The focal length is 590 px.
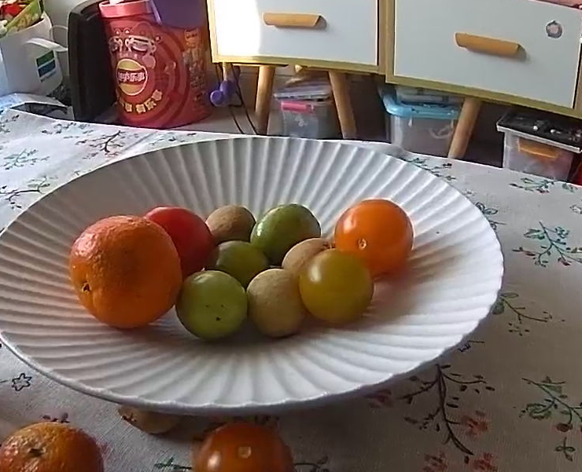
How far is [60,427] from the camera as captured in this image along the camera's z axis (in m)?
0.17

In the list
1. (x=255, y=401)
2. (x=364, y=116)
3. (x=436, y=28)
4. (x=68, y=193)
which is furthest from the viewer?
(x=364, y=116)

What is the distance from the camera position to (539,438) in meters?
0.19

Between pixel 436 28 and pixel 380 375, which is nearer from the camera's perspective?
pixel 380 375

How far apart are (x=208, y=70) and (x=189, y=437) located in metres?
1.39

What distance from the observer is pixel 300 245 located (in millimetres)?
247

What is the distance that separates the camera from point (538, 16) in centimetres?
95.8

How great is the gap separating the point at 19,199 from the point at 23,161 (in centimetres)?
8.8

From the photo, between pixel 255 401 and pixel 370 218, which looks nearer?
pixel 255 401

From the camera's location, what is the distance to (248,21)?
3.937 ft

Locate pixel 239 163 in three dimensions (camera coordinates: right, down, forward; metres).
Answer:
(-0.027, -0.040, 0.318)

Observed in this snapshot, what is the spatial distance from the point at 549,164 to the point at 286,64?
576 mm

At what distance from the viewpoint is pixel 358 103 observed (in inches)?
50.37

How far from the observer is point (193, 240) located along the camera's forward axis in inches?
9.61

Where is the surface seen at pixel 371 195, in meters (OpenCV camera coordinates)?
(0.040, -0.021, 0.290)

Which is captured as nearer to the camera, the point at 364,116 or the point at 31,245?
the point at 31,245

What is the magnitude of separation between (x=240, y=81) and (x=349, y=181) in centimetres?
113.9

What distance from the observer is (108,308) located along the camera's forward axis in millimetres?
200

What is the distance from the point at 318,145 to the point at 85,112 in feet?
4.24

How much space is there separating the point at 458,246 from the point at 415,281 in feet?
0.08

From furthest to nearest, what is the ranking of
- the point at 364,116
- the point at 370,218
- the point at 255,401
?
the point at 364,116 → the point at 370,218 → the point at 255,401

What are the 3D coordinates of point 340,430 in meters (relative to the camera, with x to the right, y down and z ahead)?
(0.018, 0.066, 0.193)

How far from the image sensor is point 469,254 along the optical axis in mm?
230
